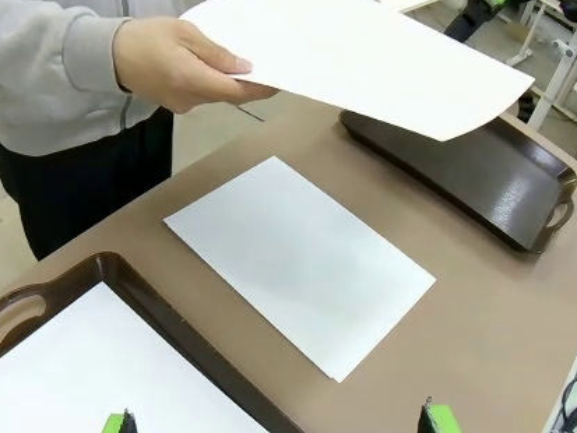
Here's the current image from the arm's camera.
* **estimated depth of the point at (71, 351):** 0.500 m
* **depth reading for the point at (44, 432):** 0.434 m
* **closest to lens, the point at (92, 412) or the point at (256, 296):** the point at (92, 412)
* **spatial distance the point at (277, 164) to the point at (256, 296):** 0.238 m
